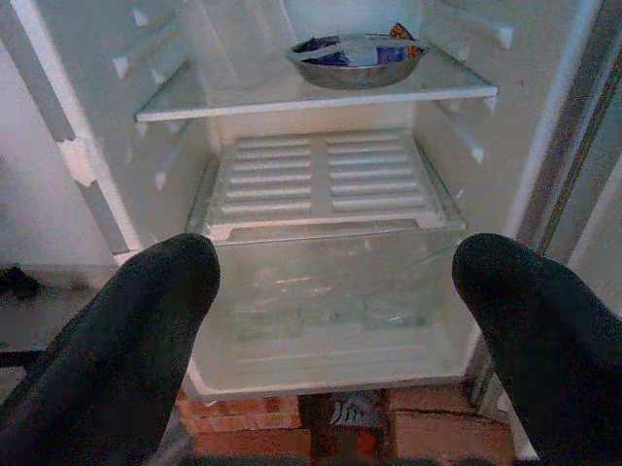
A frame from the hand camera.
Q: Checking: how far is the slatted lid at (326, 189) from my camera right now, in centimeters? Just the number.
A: 53.2
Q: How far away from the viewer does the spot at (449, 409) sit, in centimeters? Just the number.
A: 59.7
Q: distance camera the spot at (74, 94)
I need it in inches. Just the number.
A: 12.1
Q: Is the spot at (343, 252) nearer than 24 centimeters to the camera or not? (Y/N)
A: N
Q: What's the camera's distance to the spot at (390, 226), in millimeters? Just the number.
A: 505
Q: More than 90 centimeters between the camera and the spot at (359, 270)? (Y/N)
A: N
